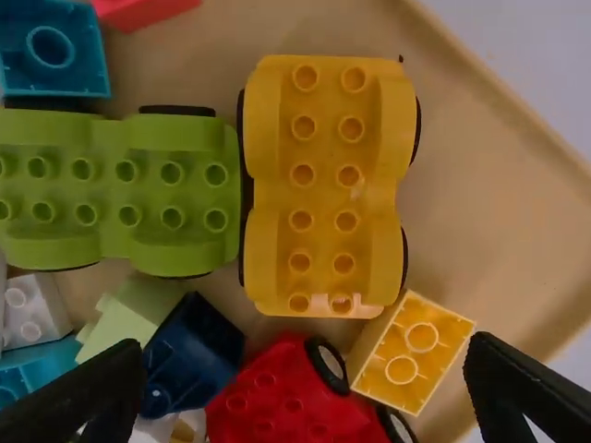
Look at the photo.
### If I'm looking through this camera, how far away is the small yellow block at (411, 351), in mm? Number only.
144

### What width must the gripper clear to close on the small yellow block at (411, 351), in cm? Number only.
4

